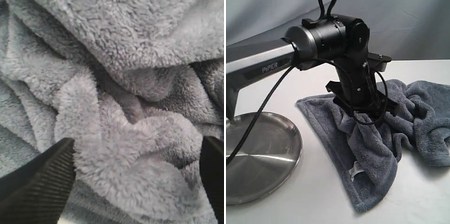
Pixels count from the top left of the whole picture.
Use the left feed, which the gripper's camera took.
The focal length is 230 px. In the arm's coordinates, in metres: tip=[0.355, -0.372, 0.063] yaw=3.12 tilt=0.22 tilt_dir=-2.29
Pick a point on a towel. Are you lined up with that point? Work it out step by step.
Towel: at (142, 93)
Where the gripper would land: (140, 162)
Gap right in the image ~ 0.009 m
Gap up in the image ~ 0.030 m
Image right, in the arm's axes = (cos(yaw), sin(yaw)) = (cos(3.12), sin(3.12)) = (-1.000, 0.022)
Image up, in the arm's axes = (-sin(yaw), cos(yaw)) = (-0.022, -1.000)
Move = gap right * image right + gap up * image up = 0.009 * (-1.000, 0.022) + 0.030 * (-0.022, -1.000) = (-0.010, -0.030) m
Target = tip + move = (0.355, -0.372) + (-0.010, -0.030) = (0.345, -0.402) m
Length of the move = sqrt((-0.010)**2 + (-0.030)**2) = 0.032 m
Lined up (within 0.02 m)? 0.032 >= 0.02, so no
